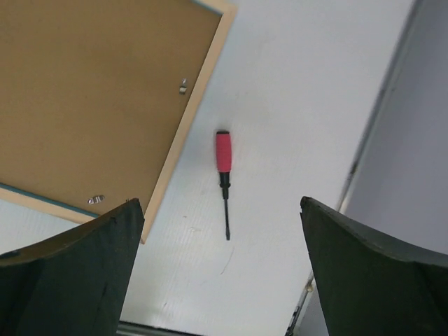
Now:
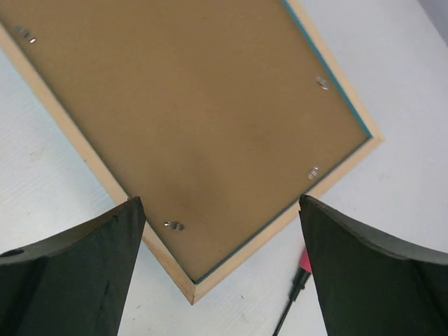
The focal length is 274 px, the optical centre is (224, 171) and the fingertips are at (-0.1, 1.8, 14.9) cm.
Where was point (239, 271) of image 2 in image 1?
[169, 200]
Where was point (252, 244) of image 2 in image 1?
[165, 169]
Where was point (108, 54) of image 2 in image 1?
out of view
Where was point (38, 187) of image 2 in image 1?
out of view
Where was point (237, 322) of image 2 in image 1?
[191, 235]
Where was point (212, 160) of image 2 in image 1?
[88, 131]
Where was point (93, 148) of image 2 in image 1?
out of view
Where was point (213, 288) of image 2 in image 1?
[154, 223]
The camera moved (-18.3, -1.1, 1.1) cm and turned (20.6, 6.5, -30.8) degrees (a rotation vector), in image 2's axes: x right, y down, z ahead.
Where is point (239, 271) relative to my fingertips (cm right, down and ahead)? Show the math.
Match in image 1: (169, 200)
Lens distortion: small
Without the rotation = (169, 200) rotated by (-20.6, -6.5, 30.8) degrees = (94, 259)
Disparity in x = 94 - 239 = -145 px
Pixels from centre = 94 - 224 = -130 px
Depth = (focal length × move right - pixels from centre × move ahead) / disparity = (274 × (-18.3) - (-130) × 1.1) / (-145) = (-5014.2 - (-143)) / (-145) = -4871.2 / (-145) = 33.6 cm
Right of the camera = (x - centre x) × depth / focal length = (239 - 224) × 33.6 / 274 = 1.8 cm
Down from the camera = (y - centre y) × depth / focal length = (271 - 171) × 33.6 / 274 = 12.3 cm
From the fingertips = (right, down, depth) - fingertips = (1.8, 12.3, 33.6) - (-0.1, 1.8, 14.9) = (1.9, 10.5, 18.7) cm
Would the fingertips close on that exact spot? no
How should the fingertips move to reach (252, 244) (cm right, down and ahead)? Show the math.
Match in image 1: (165, 169)
Lens distortion: small
Without the rotation = (165, 169) rotated by (-20.6, -6.5, 30.8) degrees = (112, 226)
Disparity in x = 112 - 252 = -140 px
Pixels from centre = 112 - 224 = -112 px
Depth = (focal length × move right - pixels from centre × move ahead) / disparity = (274 × (-18.3) - (-112) × 1.1) / (-140) = (-5014.2 - (-123.2)) / (-140) = -4891 / (-140) = 34.9 cm
Right of the camera = (x - centre x) × depth / focal length = (252 - 224) × 34.9 / 274 = 3.6 cm
Down from the camera = (y - centre y) × depth / focal length = (244 - 171) × 34.9 / 274 = 9.3 cm
From the fingertips = (right, down, depth) - fingertips = (3.6, 9.3, 34.9) - (-0.1, 1.8, 14.9) = (3.7, 7.5, 20.0) cm
Would the fingertips close on that exact spot? no
